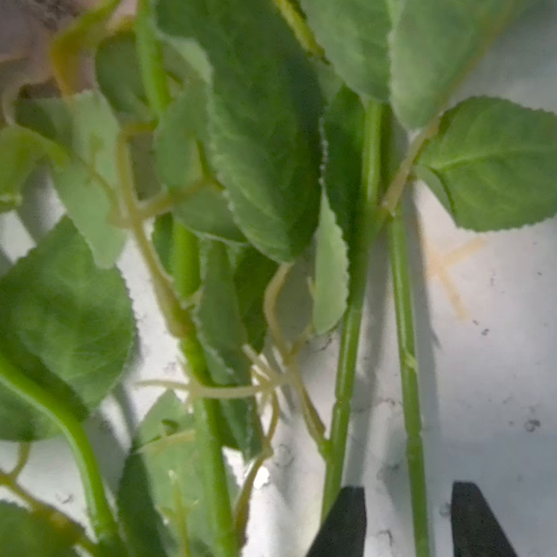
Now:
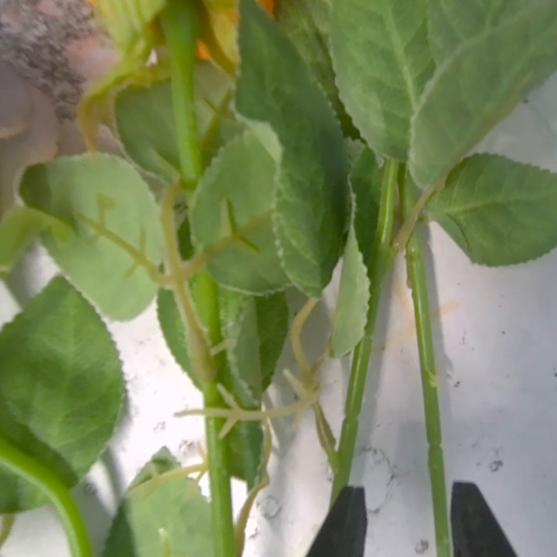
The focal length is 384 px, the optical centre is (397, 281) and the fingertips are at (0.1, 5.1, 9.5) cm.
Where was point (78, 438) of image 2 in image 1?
[88, 372]
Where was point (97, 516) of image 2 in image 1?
[112, 455]
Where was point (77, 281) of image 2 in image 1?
[76, 219]
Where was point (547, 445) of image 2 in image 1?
out of view
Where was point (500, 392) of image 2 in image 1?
[537, 342]
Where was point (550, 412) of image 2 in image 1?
out of view
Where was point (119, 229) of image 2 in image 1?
[104, 171]
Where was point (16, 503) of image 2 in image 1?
[32, 432]
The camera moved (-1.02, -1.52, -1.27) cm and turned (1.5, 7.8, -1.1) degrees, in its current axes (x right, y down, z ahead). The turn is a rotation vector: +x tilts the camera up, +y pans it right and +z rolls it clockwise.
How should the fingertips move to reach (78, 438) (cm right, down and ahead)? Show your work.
Same point in image 1: (88, 372)
Lens distortion: small
Without the rotation = (88, 372) rotated by (-1.5, -7.8, 1.1) degrees = (-14, 388)
Disparity in x = -14 - 78 = -92 px
Pixels from centre = -14 - 397 = -411 px
Depth = (focal length * move right - pixels from centre * move ahead) / disparity = (384 * (-1.02) - (-411) * (-1.27)) / (-92) = (-391.68 - 521.97) / (-92) = -913.65 / (-92) = 9.9 cm
Right of the camera ~ -8.3 cm
Down from the camera ~ 3.8 cm
From the fingertips = (right, down, depth) - fingertips = (-8.3, 3.8, 9.9) - (0.1, 5.1, 9.5) = (-8.4, -1.3, 0.4) cm
Between the fingers? no
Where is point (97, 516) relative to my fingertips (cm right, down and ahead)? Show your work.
Same point in image 1: (112, 455)
Lens distortion: small
Without the rotation = (112, 455) rotated by (-1.5, -7.8, 1.1) degrees = (12, 483)
Disparity in x = 12 - 97 = -85 px
Pixels from centre = 12 - 397 = -385 px
Depth = (focal length * move right - pixels from centre * move ahead) / disparity = (384 * (-1.02) - (-385) * (-1.27)) / (-85) = (-391.68 - 488.95) / (-85) = -880.63 / (-85) = 10.4 cm
Right of the camera ~ -8.2 cm
Down from the camera ~ 6.0 cm
From the fingertips = (right, down, depth) - fingertips = (-8.2, 6.0, 10.4) - (0.1, 5.1, 9.5) = (-8.3, 0.9, 0.9) cm
Between the fingers? no
